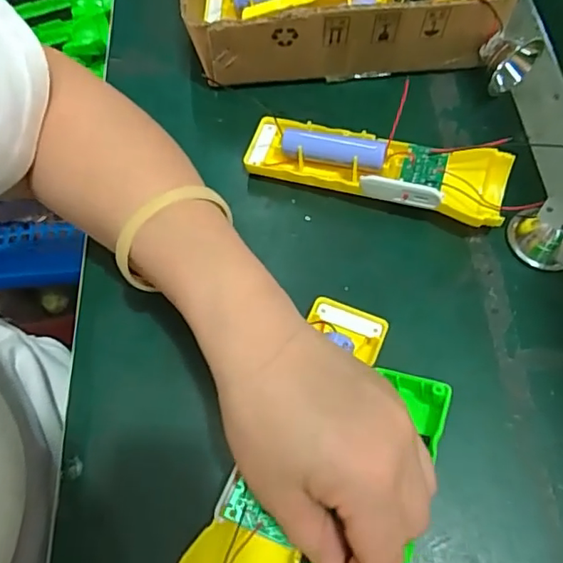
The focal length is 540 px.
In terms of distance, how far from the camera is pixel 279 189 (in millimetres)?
360

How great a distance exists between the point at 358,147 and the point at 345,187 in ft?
0.083

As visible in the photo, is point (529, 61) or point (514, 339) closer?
point (514, 339)

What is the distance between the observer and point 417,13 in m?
0.344

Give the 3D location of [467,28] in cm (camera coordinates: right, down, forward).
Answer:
(12.5, -16.9, 36.0)

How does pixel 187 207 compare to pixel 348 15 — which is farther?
pixel 348 15

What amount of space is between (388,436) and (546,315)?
163 mm

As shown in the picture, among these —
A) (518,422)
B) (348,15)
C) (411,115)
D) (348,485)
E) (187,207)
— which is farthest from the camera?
(411,115)

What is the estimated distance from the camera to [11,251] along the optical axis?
1.896ft

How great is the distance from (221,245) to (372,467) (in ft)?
0.376

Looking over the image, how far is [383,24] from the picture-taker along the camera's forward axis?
13.76 inches

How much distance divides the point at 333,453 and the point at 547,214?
0.687 feet

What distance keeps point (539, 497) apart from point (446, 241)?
0.151 meters

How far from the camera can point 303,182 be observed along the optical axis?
1.139 ft

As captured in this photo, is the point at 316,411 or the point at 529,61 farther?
the point at 529,61

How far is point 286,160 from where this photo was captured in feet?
1.156

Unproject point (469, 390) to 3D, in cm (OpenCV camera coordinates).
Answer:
(10.4, 6.0, 30.0)

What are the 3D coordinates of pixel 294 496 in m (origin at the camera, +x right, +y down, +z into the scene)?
(0.005, 0.083, 0.208)

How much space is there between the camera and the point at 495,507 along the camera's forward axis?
0.272 metres

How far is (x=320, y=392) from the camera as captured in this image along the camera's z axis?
0.206 metres

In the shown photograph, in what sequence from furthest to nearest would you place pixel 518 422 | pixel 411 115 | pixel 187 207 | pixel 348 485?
pixel 411 115
pixel 518 422
pixel 187 207
pixel 348 485

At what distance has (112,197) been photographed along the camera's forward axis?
0.253 metres

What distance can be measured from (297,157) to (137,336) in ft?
0.493
